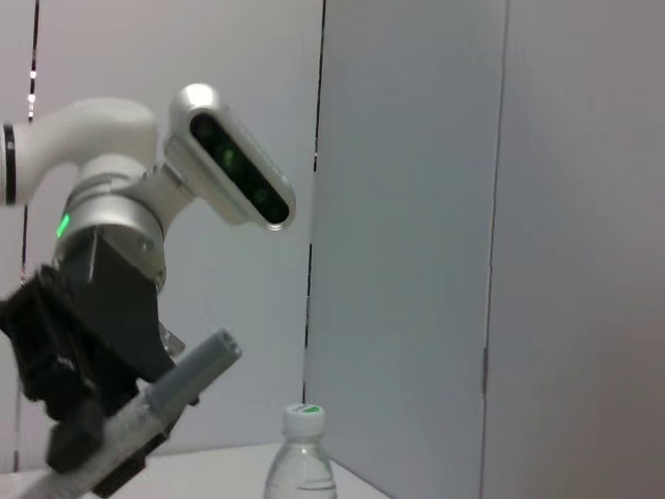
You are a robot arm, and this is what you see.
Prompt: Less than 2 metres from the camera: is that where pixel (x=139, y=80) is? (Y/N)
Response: Y.

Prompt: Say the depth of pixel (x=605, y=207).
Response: 0.542 metres.

